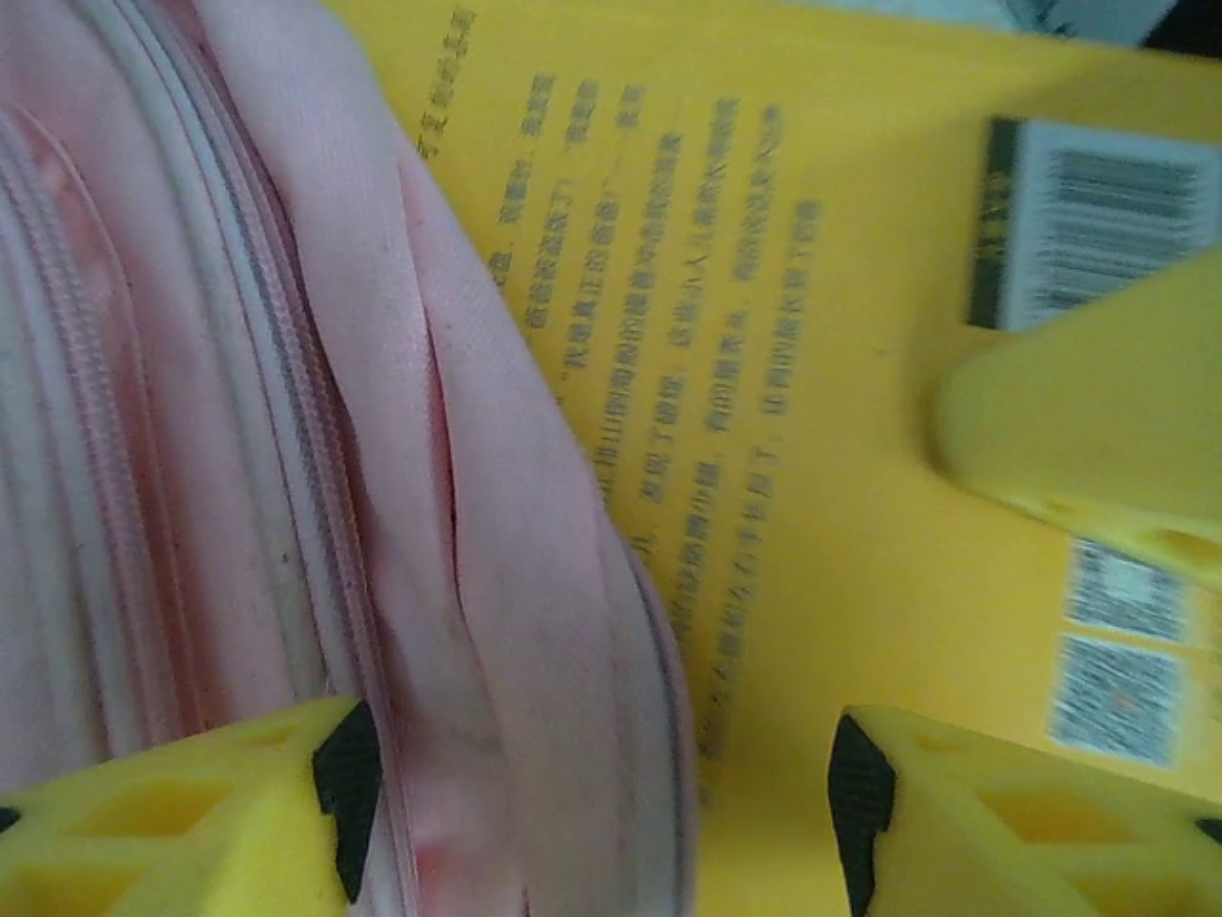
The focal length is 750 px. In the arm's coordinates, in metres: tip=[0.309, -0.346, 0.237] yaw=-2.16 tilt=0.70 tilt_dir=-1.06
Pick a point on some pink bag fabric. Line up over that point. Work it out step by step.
Pink bag fabric: pixel (294, 476)
Where the gripper would land: (600, 736)
Error right in the picture ≈ -0.039 m
Error up in the picture ≈ 0.034 m
Picture right, in the arm's axes = (cos(yaw), sin(yaw)) = (cos(-2.16), sin(-2.16)) = (-0.556, -0.831)
Picture up, in the arm's axes = (-sin(yaw), cos(yaw)) = (0.831, -0.556)
Move = error right × picture right + error up × picture up = -0.039 × (-0.556, -0.831) + 0.034 × (0.831, -0.556) = (0.050, 0.014) m
New position = tip + move = (0.309, -0.346) + (0.050, 0.014) = (0.359, -0.332) m
Distance to move = √(0.050² + 0.014²) = 0.052 m
Lined up before the move (within 0.02 m)? 0.052 ≥ 0.02, so no
